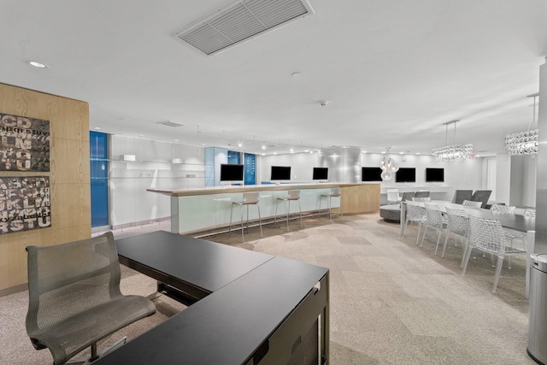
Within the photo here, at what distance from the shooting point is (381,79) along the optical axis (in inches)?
111

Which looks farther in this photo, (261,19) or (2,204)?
(2,204)

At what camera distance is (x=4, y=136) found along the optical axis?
2.71 m

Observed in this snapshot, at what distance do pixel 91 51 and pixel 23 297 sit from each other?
117 inches

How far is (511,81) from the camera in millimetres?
2848

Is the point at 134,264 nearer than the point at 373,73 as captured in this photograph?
Yes

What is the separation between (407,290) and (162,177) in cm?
730

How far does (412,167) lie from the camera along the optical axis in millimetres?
10891

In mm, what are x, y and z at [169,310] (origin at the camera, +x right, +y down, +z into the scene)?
(-1080, 1334, 2330)

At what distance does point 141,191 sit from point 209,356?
7.33 m

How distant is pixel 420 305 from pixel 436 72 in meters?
2.65

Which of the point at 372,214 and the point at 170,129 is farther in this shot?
the point at 372,214

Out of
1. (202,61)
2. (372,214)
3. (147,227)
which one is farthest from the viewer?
(372,214)

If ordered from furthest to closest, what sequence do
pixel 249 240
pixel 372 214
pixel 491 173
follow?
pixel 491 173, pixel 372 214, pixel 249 240

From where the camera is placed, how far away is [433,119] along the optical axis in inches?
184

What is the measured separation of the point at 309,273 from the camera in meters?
1.45

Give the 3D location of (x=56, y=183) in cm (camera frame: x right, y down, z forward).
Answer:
(-303, 1, 313)

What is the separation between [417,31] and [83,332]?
3.21m

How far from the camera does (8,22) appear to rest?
1721 millimetres

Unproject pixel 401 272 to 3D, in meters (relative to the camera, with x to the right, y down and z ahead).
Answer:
(1.90, 1.34, 3.33)

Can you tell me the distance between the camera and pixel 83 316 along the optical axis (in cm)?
147

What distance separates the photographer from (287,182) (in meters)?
11.3

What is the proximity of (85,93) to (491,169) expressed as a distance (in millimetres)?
16619
